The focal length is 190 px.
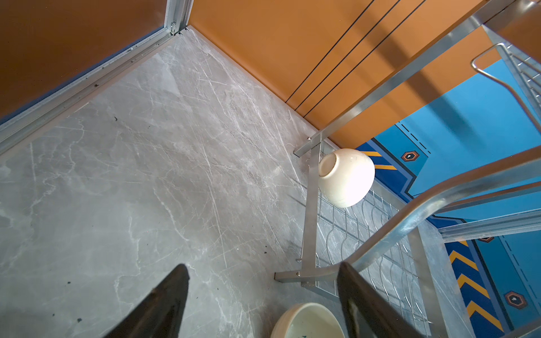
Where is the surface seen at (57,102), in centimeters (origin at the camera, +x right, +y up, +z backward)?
(-28.0, 8.1, -25.5)

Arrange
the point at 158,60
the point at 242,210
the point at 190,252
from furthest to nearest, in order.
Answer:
the point at 158,60, the point at 242,210, the point at 190,252

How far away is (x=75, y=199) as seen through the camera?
0.21 m

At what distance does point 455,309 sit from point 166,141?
0.90 m

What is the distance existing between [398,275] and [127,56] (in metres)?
0.76

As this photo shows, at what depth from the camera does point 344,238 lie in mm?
434

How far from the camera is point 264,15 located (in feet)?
1.43

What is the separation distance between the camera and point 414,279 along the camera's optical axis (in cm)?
51.7

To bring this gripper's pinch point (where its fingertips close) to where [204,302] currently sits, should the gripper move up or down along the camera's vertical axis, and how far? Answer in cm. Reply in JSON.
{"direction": "down", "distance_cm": 11.2}

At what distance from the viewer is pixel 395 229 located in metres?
0.19

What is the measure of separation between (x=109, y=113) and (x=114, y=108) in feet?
0.04

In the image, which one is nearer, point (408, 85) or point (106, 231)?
point (106, 231)

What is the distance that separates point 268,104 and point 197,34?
23.3cm

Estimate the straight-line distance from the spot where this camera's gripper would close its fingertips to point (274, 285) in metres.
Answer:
0.24

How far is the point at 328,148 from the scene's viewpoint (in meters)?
0.57

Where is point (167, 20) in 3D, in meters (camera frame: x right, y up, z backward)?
(-0.231, 0.324, -0.448)

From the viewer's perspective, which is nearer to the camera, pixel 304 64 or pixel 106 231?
pixel 106 231

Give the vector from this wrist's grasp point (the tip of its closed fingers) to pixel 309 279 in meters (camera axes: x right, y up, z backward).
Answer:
(0.060, -0.092, -0.160)

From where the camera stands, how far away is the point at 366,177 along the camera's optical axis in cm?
32.9

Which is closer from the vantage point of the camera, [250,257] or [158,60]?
[250,257]

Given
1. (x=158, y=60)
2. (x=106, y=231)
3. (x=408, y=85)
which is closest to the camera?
(x=106, y=231)

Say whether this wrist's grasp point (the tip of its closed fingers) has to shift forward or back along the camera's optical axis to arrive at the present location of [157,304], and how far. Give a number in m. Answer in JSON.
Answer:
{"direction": "back", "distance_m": 0.026}

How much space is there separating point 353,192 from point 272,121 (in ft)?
0.80

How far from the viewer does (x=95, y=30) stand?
0.934 ft

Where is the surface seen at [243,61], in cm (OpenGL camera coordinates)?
(-5.7, 26.7, -51.8)

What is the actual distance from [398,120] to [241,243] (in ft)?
1.73

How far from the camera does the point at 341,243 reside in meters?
0.42
